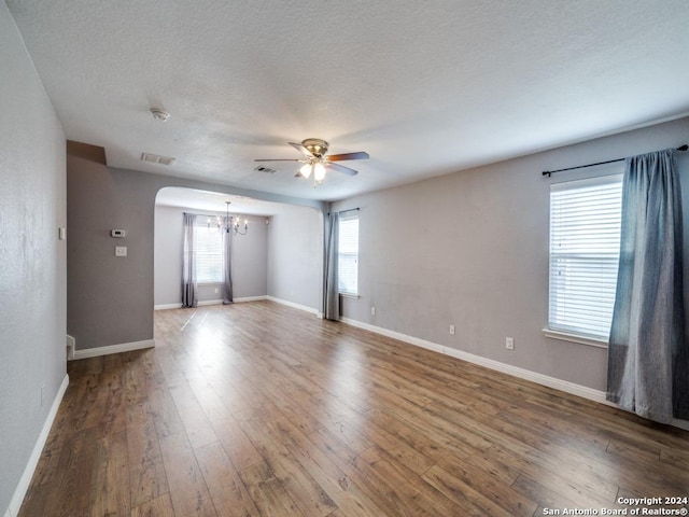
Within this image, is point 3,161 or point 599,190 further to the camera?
point 599,190

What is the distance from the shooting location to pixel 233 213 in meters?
8.21

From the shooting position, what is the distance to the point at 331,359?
3.90 metres

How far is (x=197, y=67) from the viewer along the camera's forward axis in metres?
1.85

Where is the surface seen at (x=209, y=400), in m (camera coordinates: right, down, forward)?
(-1.31, 1.37, 2.77)

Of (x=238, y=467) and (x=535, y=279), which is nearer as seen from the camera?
(x=238, y=467)

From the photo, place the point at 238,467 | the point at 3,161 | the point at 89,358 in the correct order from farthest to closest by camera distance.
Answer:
the point at 89,358
the point at 238,467
the point at 3,161

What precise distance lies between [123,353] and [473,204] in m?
5.28

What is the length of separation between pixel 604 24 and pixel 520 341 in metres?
3.00

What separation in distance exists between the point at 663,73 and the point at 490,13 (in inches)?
56.8

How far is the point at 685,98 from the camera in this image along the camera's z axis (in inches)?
85.4

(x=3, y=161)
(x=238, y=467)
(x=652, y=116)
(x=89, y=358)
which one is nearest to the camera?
(x=3, y=161)

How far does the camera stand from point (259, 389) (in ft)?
9.91

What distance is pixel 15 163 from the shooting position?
1568 millimetres

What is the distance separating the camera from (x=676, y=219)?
2410 mm

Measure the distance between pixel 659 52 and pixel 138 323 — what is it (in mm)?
5926

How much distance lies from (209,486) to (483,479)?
1702 millimetres

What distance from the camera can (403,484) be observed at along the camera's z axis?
1.77 metres

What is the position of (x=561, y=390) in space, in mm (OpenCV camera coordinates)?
(2307, 1402, 3051)

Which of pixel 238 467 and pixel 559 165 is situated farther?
pixel 559 165

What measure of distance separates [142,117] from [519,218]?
405 centimetres

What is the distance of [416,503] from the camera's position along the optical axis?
5.36 feet

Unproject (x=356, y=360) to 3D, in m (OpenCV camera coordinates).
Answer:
(0.17, 1.37, 3.88)
